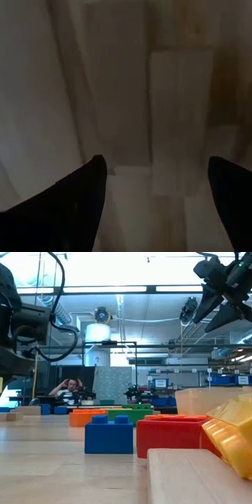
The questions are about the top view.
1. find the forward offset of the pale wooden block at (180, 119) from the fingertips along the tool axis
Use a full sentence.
Looking down the gripper's axis, the fingertips are behind the pale wooden block at (180, 119) by 1.3 centimetres.
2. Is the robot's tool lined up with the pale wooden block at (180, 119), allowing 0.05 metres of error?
Yes
